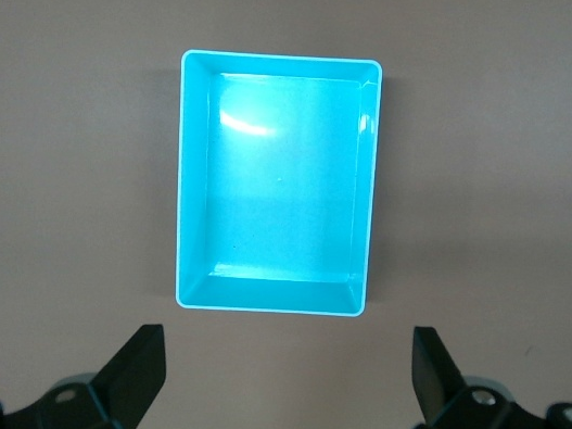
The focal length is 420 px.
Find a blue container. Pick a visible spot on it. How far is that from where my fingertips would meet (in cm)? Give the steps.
Where the fingertips would meet: pixel (288, 350), depth ≈ 16.4 cm
Blue container: pixel (279, 142), depth ≈ 61.3 cm
Forward = object depth - fingertip depth = 61.3 - 16.4 = 44.9 cm
Right of the fingertips ≈ -4.1 cm
Down from the fingertips ≈ -13.3 cm
Total distance = sqrt(forward^2 + right^2 + down^2) = sqrt(44.9^2 + (-4.1)^2 + (-13.3)^2) = 47.0 cm
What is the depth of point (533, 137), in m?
0.620
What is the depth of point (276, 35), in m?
0.596
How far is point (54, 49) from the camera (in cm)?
59.1
